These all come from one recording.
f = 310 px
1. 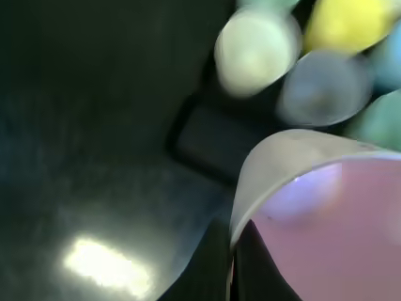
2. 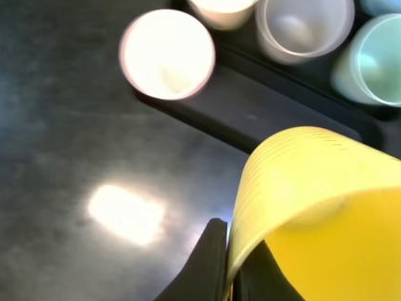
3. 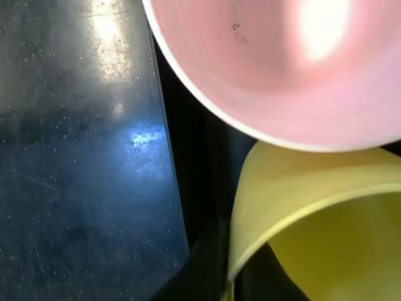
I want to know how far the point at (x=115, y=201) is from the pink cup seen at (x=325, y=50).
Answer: Just about 13.3 centimeters.
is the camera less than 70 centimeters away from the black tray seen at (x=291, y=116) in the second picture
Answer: Yes.
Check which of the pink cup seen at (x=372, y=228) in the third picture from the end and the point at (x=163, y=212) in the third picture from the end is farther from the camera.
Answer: I'd go with the point at (x=163, y=212) in the third picture from the end.
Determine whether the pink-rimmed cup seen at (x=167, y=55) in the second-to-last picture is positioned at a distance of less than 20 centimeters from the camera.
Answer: No.
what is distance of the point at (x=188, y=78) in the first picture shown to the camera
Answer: The camera is 38.4 centimeters from the point at (x=188, y=78) in the first picture shown.
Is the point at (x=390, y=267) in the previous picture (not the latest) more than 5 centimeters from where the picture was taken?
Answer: Yes.
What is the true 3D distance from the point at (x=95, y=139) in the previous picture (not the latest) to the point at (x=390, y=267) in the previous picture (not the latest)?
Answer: Straight line: 31.3 centimeters.
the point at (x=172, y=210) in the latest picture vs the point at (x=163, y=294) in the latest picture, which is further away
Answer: Probably the point at (x=172, y=210) in the latest picture.
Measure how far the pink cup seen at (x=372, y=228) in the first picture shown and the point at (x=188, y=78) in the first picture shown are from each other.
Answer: 29.6 centimeters
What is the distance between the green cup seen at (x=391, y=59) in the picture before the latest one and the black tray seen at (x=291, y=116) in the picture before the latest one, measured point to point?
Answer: Approximately 11.4 centimeters.
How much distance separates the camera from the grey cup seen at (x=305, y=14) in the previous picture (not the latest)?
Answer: 30.0 centimeters.
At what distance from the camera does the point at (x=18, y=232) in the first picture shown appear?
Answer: About 34.7 centimeters from the camera.
